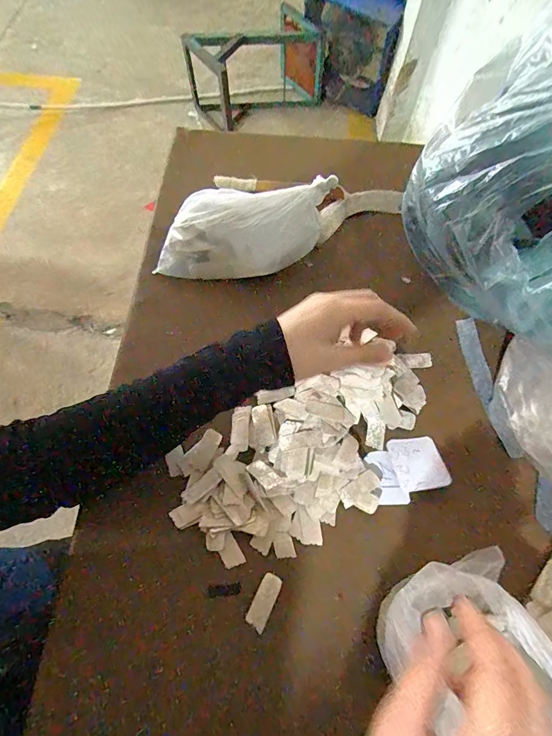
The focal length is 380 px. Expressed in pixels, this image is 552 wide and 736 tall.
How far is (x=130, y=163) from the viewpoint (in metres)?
1.485

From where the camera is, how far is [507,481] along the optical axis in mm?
375

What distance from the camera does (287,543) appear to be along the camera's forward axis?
344 millimetres

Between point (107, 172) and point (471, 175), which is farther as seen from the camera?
point (107, 172)

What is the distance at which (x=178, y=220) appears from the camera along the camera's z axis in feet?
1.510

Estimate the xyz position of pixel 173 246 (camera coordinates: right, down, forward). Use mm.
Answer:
(-124, -147, 460)

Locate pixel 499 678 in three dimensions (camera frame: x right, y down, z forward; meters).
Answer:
(0.101, 0.141, 0.172)

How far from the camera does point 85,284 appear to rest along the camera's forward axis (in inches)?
50.63

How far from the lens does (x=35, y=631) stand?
324 millimetres

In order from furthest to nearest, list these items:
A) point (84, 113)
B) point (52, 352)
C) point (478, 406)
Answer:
point (84, 113) > point (52, 352) > point (478, 406)

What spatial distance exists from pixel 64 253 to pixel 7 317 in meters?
0.294

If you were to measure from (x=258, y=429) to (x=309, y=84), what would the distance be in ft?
5.573

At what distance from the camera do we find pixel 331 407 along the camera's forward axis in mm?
387

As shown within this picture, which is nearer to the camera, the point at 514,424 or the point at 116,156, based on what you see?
the point at 514,424

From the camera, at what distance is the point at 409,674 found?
0.641ft

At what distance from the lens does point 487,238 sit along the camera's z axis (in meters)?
0.317

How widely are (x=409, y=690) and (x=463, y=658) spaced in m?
0.032

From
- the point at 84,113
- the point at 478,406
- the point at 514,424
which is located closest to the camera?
the point at 514,424

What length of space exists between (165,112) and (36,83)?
0.476 meters

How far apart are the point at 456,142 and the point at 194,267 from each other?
0.973 feet

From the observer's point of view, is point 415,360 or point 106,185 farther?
point 106,185

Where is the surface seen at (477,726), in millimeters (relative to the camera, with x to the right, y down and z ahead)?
(86, 154, 163)

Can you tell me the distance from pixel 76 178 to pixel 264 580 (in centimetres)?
158.4
